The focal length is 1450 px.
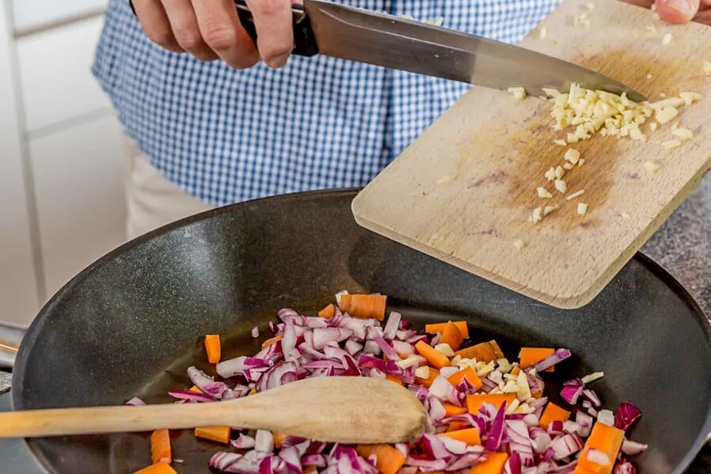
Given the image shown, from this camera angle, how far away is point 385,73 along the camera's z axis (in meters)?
1.15

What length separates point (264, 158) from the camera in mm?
1200

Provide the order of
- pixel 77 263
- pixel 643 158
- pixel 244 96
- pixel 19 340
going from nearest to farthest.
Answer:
pixel 19 340
pixel 643 158
pixel 244 96
pixel 77 263

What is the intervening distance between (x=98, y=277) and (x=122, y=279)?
16 mm

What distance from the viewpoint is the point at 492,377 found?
2.46ft

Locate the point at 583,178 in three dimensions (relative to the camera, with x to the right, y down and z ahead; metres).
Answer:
(0.13, -0.03, 0.84)

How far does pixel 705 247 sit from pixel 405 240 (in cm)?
22

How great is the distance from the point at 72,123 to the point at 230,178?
0.73 metres

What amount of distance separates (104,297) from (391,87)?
1.50 feet

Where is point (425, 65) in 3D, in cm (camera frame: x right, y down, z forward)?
(4, -11, 89)

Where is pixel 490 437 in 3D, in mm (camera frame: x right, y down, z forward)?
(65, 96, 700)

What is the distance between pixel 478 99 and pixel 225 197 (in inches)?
14.2

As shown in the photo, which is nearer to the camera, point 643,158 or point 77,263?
point 643,158

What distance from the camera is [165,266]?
80 centimetres

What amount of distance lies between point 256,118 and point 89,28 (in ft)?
2.34

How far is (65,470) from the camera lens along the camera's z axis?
65 cm

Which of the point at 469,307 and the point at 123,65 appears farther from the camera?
the point at 123,65

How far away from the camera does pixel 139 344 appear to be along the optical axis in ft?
2.55

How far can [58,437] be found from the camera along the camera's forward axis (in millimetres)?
661

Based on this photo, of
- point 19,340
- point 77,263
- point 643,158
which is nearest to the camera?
point 19,340

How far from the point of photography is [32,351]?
2.26 ft

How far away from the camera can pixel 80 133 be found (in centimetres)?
190

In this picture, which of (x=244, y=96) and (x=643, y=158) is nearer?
(x=643, y=158)
